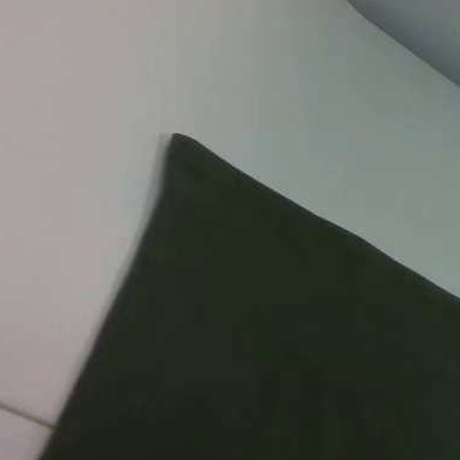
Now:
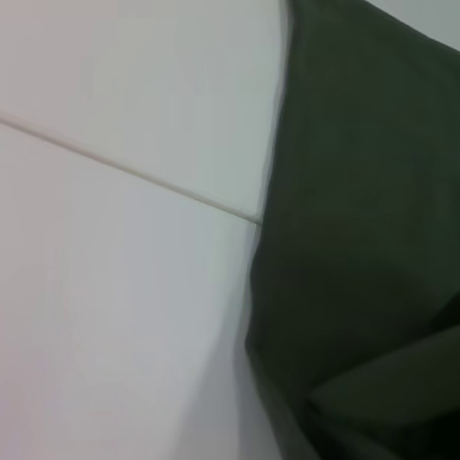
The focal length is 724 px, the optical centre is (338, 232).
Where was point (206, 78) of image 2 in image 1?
[38, 259]
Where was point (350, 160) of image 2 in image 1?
[188, 350]
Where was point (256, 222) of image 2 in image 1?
[50, 425]
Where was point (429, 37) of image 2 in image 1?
[317, 214]
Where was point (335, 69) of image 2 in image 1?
[196, 249]
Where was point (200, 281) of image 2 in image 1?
out of view
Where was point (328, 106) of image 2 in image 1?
[177, 290]
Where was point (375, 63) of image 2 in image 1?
[246, 242]
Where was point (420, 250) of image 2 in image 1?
[246, 457]
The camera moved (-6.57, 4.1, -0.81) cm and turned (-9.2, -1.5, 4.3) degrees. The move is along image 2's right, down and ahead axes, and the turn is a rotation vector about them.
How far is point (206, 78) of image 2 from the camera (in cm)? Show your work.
In image 1: (38, 259)
Lens distortion: small
Without the rotation = (38, 259) rotated by (9.2, 1.5, -4.3) degrees = (57, 164)
Disparity in x = 57 - 206 = -149 px
Pixels from centre = 57 - 338 = -281 px
Depth = (focal length · move right - pixels from centre · move ahead) / disparity = (724 · (-6.57) - (-281) · (-0.81)) / (-149) = (-4756.68 - 227.61) / (-149) = -4984.29 / (-149) = 33.5 cm
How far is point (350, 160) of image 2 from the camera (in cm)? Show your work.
In image 1: (188, 350)
Lens distortion: small
Without the rotation = (188, 350) rotated by (9.2, 1.5, -4.3) degrees = (214, 242)
Disparity in x = 214 - 350 = -136 px
Pixels from centre = 214 - 338 = -124 px
Depth = (focal length · move right - pixels from centre · move ahead) / disparity = (724 · (-6.57) - (-124) · (-0.81)) / (-136) = (-4756.68 - 100.44) / (-136) = -4857.12 / (-136) = 35.7 cm
